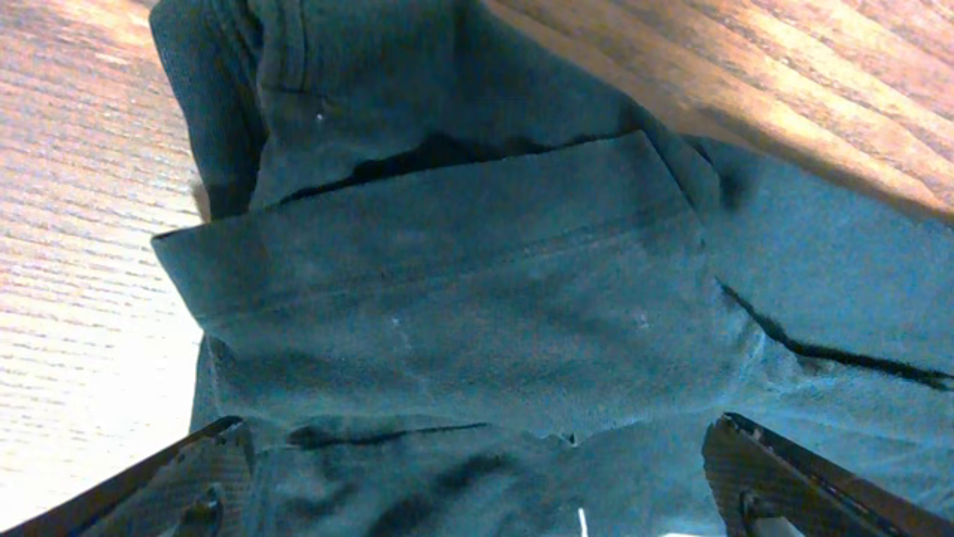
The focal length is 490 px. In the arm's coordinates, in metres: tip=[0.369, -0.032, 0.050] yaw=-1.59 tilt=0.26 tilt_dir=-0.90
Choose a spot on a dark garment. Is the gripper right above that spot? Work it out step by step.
Dark garment: at (501, 278)
Spot straight below the gripper: (440, 324)
Error right in the picture ≈ 0.020 m
Error up in the picture ≈ 0.014 m
Picture right, in the arm's axes = (cos(yaw), sin(yaw)) = (cos(-1.59), sin(-1.59)) = (-0.019, -1.000)
Picture up, in the arm's axes = (-sin(yaw), cos(yaw)) = (1.000, -0.019)
Move = error right × picture right + error up × picture up = 0.020 × (-0.019, -1.000) + 0.014 × (1.000, -0.019) = (0.014, -0.020) m
New position = tip + move = (0.369, -0.032) + (0.014, -0.020) = (0.383, -0.052) m
Distance to move = √(0.014² + (-0.020)²) = 0.024 m
Lined up (within 0.02 m)? 0.024 ≥ 0.02, so no
